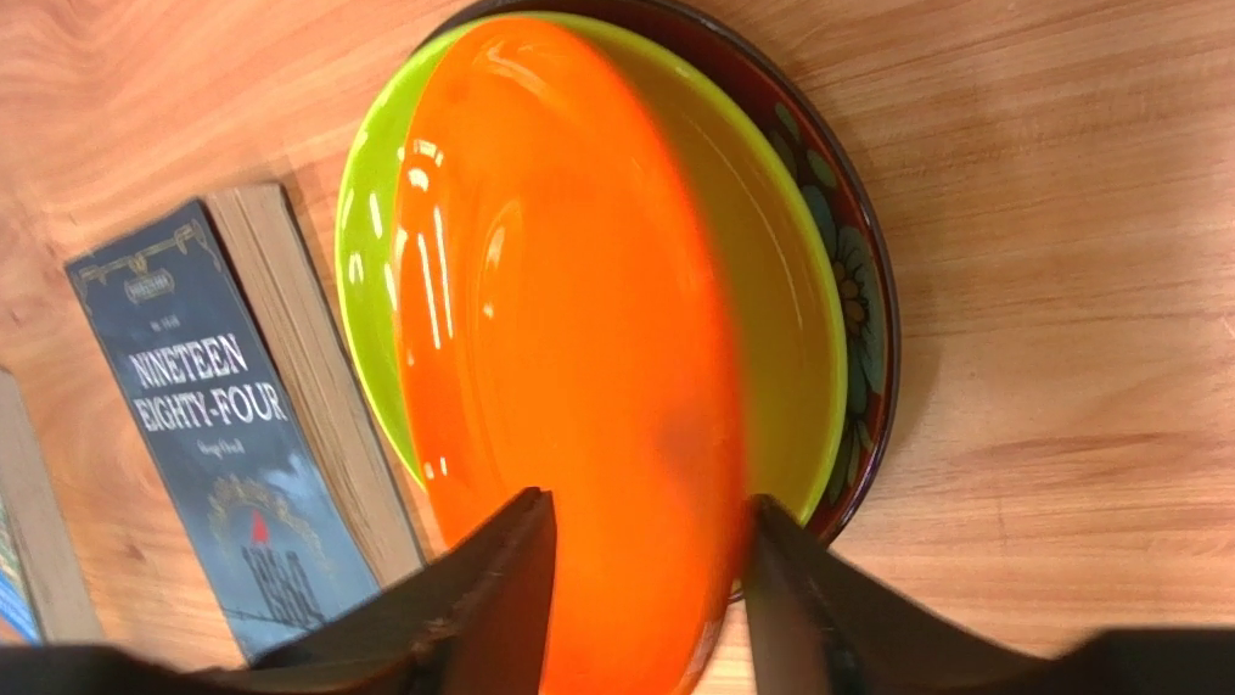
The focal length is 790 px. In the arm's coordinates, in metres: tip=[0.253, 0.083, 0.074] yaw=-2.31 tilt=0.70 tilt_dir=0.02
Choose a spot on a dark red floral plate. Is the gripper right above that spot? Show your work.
Dark red floral plate: at (717, 50)
Spot straight below the gripper: (641, 505)
Offset right in the image ≈ -0.003 m
Offset up in the image ≈ 0.080 m
Image right, in the arm's axes = (cos(yaw), sin(yaw)) = (cos(-2.31), sin(-2.31)) = (-0.674, -0.739)
Image up, in the arm's axes = (-sin(yaw), cos(yaw)) = (0.739, -0.674)
Move = offset right × image right + offset up × image up = -0.003 × (-0.674, -0.739) + 0.080 × (0.739, -0.674) = (0.061, -0.052) m
New position = tip + move = (0.253, 0.083) + (0.061, -0.052) = (0.314, 0.031) m
Length of the move = √(0.061² + (-0.052)²) = 0.080 m
Lined up (within 0.02 m)? 0.080 ≥ 0.02, so no
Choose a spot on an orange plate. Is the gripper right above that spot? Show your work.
Orange plate: at (565, 336)
Spot straight below the gripper: (641, 505)
Offset right in the image ≈ -0.017 m
Offset up in the image ≈ 0.031 m
Image right, in the arm's axes = (cos(yaw), sin(yaw)) = (cos(-2.31), sin(-2.31)) = (-0.674, -0.739)
Image up, in the arm's axes = (-sin(yaw), cos(yaw)) = (0.739, -0.674)
Move = offset right × image right + offset up × image up = -0.017 × (-0.674, -0.739) + 0.031 × (0.739, -0.674) = (0.034, -0.008) m
New position = tip + move = (0.253, 0.083) + (0.034, -0.008) = (0.287, 0.075) m
Length of the move = √(0.034² + (-0.008)²) = 0.035 m
Lined up (within 0.02 m)? 0.035 ≥ 0.02, so no
